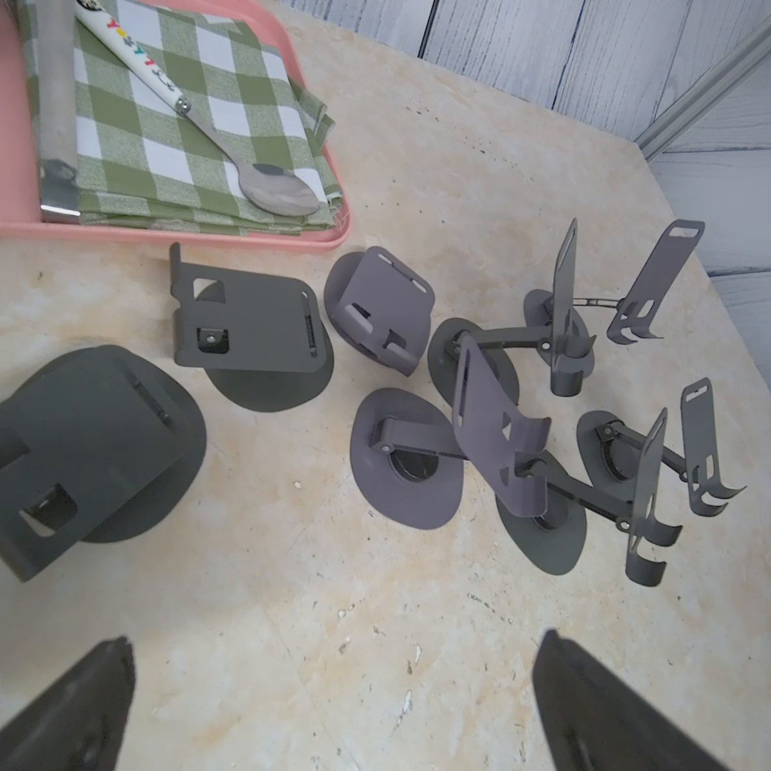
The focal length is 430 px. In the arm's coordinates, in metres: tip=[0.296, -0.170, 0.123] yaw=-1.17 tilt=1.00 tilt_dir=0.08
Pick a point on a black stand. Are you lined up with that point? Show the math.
Black stand: at (66, 453)
Going straight down, the gripper lands at: (211, 643)
Gap right in the picture: about -0.069 m
Gap up in the picture: about 0.064 m
Picture right, in the arm's axes = (cos(yaw), sin(yaw)) = (cos(-1.17), sin(-1.17)) = (0.390, -0.921)
Picture up, in the arm's axes = (-sin(yaw), cos(yaw)) = (0.921, 0.390)
Move = gap right * picture right + gap up * picture up = -0.069 * (0.390, -0.921) + 0.064 * (0.921, 0.390) = (0.032, 0.089) m
New position = tip + move = (0.296, -0.170) + (0.032, 0.089) = (0.328, -0.081) m
Length of the move = sqrt(0.032^2 + 0.089^2) = 0.095 m
Lined up (within 0.02 m)? 0.095 >= 0.02, so no
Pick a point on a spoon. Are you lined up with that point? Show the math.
Spoon: at (184, 104)
Going straight down, the gripper lands at: (211, 643)
Gap right in the picture: about -0.053 m
Gap up in the picture: about 0.269 m
Picture right, in the arm's axes = (cos(yaw), sin(yaw)) = (cos(-1.17), sin(-1.17)) = (0.390, -0.921)
Picture up, in the arm's axes = (-sin(yaw), cos(yaw)) = (0.921, 0.390)
Move = gap right * picture right + gap up * picture up = -0.053 * (0.390, -0.921) + 0.269 * (0.921, 0.390) = (0.227, 0.154) m
New position = tip + move = (0.296, -0.170) + (0.227, 0.154) = (0.523, -0.016) m
Length of the move = sqrt(0.227^2 + 0.154^2) = 0.274 m
Lined up (within 0.02 m)? 0.274 >= 0.02, so no
